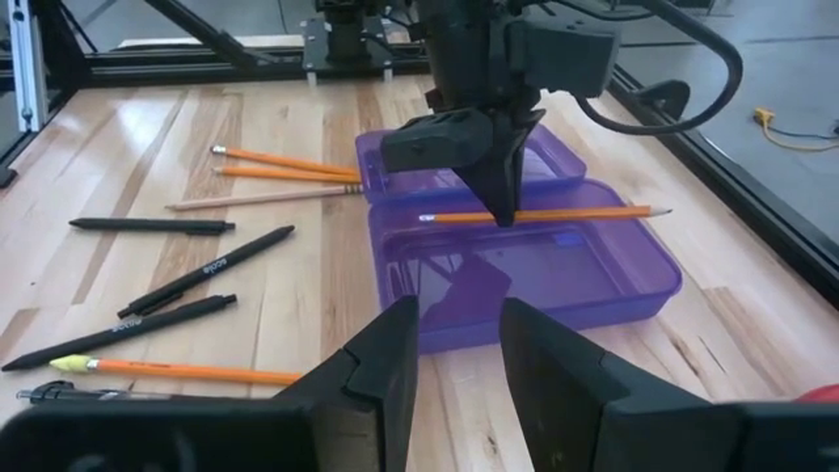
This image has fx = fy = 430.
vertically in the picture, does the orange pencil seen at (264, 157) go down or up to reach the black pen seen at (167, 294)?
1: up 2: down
2: down

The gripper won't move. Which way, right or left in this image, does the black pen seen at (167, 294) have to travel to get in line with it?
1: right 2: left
1: right

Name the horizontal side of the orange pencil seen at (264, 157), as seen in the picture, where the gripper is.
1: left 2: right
2: right

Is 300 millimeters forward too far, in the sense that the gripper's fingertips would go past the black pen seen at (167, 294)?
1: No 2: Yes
2: Yes

